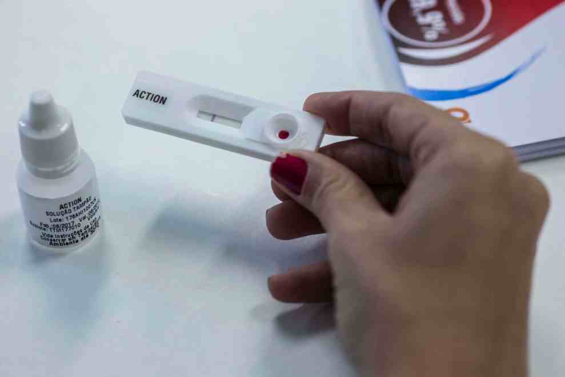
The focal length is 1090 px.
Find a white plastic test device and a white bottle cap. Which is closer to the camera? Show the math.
White plastic test device: at (219, 117), depth: about 41.4 cm
White bottle cap: at (48, 137), depth: about 36.7 cm
Comparison: 36.7 < 41.4
Closer to the camera: white bottle cap
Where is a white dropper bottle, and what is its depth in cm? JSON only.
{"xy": [56, 179], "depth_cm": 38.6}
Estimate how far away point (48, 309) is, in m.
0.407
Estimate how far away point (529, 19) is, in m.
0.495
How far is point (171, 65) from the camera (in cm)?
48.5
